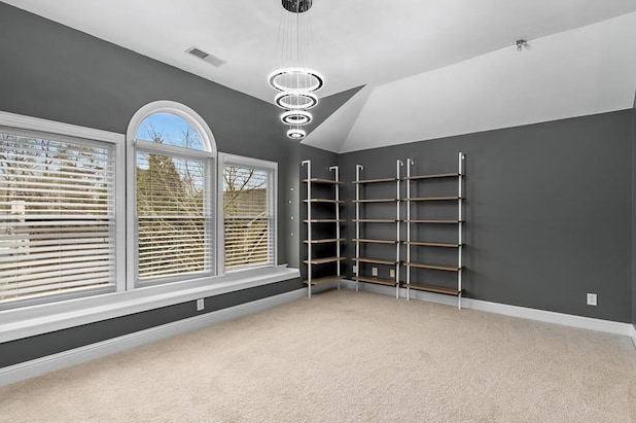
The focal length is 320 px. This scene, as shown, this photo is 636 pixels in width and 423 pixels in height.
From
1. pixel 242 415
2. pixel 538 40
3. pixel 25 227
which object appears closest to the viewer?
pixel 242 415

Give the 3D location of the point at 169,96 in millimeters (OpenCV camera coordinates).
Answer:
(-1755, -1360, 3797)

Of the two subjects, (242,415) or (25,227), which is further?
(25,227)

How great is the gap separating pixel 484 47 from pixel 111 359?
4.88m

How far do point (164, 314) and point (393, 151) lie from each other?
13.7 feet

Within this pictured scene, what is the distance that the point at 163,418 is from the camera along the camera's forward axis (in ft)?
7.08

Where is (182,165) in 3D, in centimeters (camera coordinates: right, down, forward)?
(-167, -57, 398)

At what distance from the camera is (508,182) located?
14.6 ft

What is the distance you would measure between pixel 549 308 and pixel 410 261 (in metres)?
1.89

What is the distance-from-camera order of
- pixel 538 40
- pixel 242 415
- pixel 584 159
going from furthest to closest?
pixel 584 159 → pixel 538 40 → pixel 242 415

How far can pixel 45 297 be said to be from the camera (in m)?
2.94

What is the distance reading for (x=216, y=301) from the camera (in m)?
4.07

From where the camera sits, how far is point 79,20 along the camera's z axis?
295cm

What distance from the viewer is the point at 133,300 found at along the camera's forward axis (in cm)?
342

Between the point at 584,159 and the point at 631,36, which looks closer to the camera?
the point at 631,36

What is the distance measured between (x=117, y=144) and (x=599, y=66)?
200 inches

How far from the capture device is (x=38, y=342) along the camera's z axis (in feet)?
8.87

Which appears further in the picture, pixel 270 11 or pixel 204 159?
pixel 204 159

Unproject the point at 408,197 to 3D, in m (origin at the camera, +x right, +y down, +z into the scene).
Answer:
(1.45, -0.23, 5.26)

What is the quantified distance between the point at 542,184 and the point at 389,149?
2.27 metres

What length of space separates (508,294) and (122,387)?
4.57 meters

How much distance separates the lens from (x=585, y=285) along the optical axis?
3947 millimetres

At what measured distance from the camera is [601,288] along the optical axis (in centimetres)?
385
